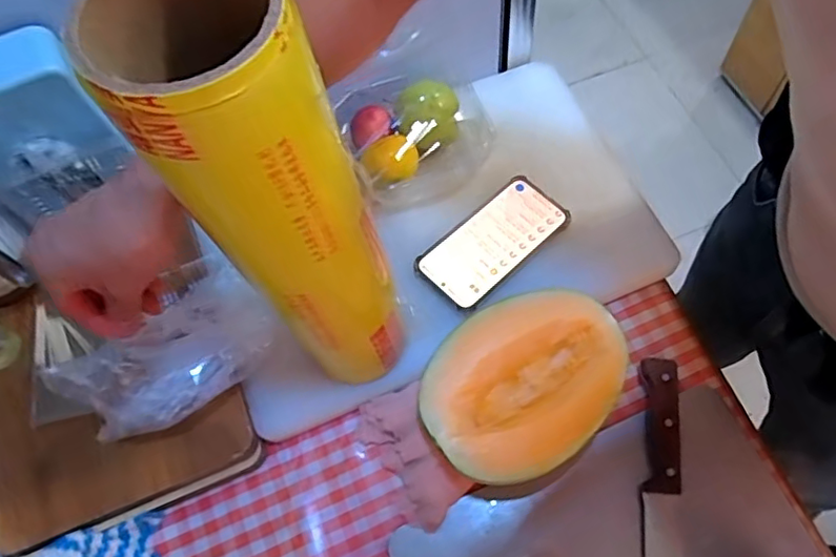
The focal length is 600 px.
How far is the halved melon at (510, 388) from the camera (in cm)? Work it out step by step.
Opposite edges: (419, 385), (624, 385)
Real size across the line of sight ≈ 18.0 cm
Apparent size = 624 - 419 = 205 px
Distance from the camera = focal length * real size / apparent size = 600 * 18.0 / 205 = 52.7 cm
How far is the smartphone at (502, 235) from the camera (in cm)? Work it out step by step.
Opposite edges: (437, 290), (544, 193)
Real size across the line of sight ≈ 14.4 cm
Apparent size = sqrt((544 - 437)^2 + (290 - 193)^2) = 144 px
Distance from the camera = focal length * real size / apparent size = 600 * 14.4 / 144 = 60.0 cm
